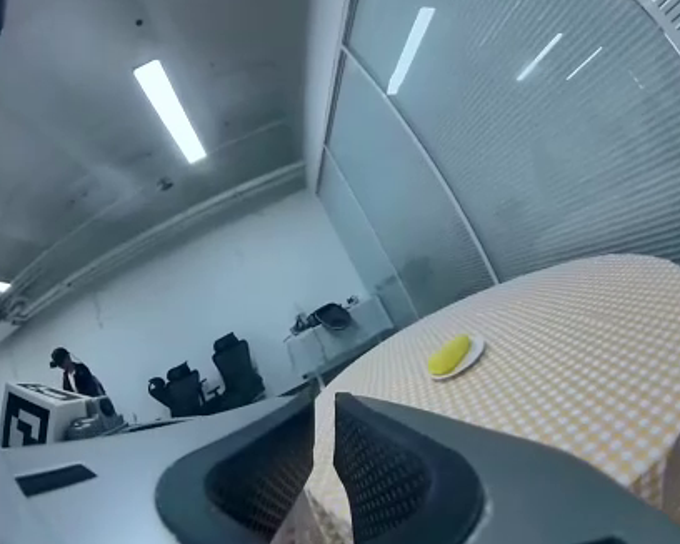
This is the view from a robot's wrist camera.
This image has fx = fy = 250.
**Question:** Which of the spot at x=249, y=94 and the spot at x=500, y=341 is at the front, depth-wise? Tell me briefly.
**Answer:** The spot at x=500, y=341, it seems.

**Question:** i need the depth for the spot at x=405, y=151
[m] Tell me briefly.
**Answer:** It's about 1.37 m away.

**Question:** distance camera the spot at x=407, y=152
[m] Tell me briefly.
**Answer:** Roughly 1.36 m from the viewpoint.

**Question:** Depth of the spot at x=352, y=219 from the viewer in m? Tell me briefly.
**Answer:** Its depth is about 2.63 m.

**Question:** What is the depth value of the spot at x=304, y=384 in m? Tell me briefly.
**Answer:** It's 3.06 m away.

